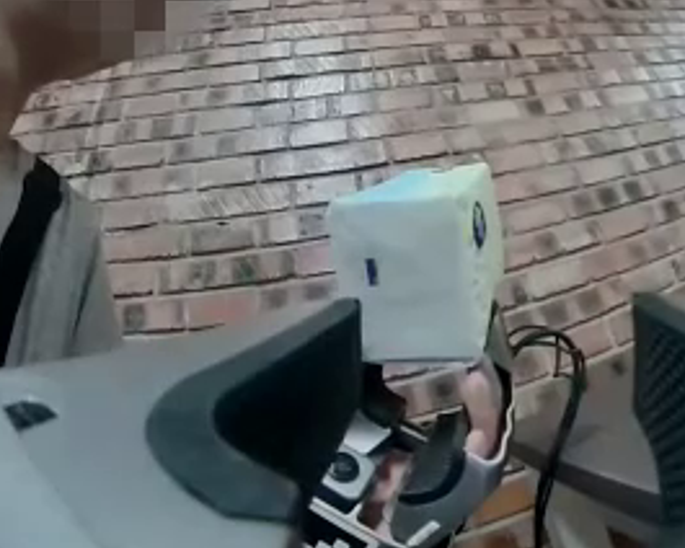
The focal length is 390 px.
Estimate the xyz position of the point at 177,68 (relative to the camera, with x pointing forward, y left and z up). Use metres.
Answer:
(0.780, 0.379, 0.397)

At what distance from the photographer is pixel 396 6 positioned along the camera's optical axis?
75.8cm

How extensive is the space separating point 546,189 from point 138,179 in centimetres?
73.7

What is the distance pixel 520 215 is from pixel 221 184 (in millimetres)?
518

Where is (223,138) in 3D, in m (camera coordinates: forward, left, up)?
(0.721, 0.228, 0.232)

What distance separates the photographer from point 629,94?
63.0 centimetres

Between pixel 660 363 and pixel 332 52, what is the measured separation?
828 millimetres

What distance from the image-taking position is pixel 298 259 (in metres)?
0.65

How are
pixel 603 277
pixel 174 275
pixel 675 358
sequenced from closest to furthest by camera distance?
pixel 675 358 < pixel 603 277 < pixel 174 275

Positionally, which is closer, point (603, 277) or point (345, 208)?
point (345, 208)

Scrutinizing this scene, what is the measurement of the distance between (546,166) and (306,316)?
67.5 centimetres

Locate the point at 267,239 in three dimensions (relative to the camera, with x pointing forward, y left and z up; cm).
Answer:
(66.5, 12.0, 5.2)

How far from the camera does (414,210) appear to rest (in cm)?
17.9

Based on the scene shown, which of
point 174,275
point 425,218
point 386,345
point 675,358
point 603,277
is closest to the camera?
point 675,358

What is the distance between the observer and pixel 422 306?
0.20m

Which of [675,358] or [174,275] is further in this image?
[174,275]

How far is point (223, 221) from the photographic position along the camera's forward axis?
0.68 meters

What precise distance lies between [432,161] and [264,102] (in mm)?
347

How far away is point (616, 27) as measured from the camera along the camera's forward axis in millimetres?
672

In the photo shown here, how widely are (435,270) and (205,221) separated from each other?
575mm

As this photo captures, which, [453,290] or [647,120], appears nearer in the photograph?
[453,290]

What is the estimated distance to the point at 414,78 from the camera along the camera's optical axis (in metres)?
0.70

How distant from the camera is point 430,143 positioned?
667mm
